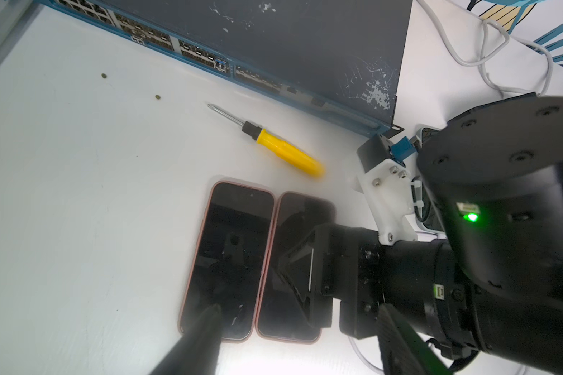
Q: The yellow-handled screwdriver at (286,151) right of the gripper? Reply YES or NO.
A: NO.
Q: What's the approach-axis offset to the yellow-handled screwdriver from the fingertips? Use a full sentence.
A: Depth-wise, along the approach, the yellow-handled screwdriver lies in front of the fingers by 213 mm.
